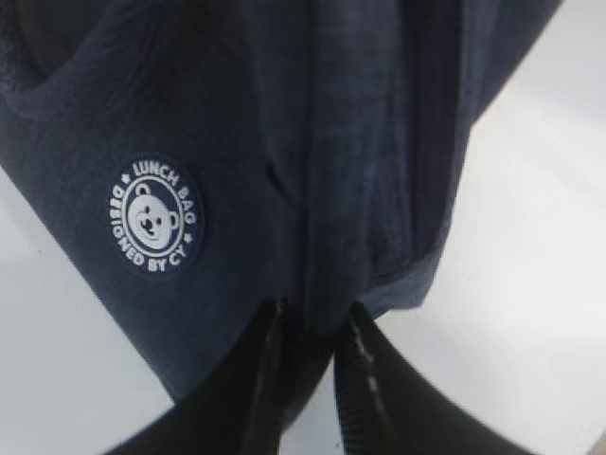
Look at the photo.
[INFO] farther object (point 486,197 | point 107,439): Point 486,197
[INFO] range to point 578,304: 273 mm
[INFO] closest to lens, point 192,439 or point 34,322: Point 192,439
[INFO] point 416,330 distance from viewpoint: 260 mm
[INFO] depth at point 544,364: 259 mm
